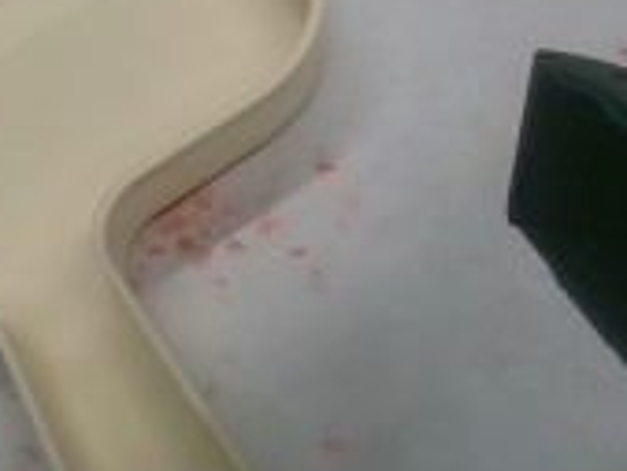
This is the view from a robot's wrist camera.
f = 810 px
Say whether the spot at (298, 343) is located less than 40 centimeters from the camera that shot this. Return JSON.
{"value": true}

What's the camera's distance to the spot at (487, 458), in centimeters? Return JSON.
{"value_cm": 14.3}

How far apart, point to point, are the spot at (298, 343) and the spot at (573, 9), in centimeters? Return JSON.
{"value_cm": 9.9}

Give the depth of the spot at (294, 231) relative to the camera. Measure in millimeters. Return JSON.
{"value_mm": 167}

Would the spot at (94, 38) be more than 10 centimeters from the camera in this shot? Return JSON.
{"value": true}

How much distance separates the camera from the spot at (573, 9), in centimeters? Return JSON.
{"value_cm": 18.6}

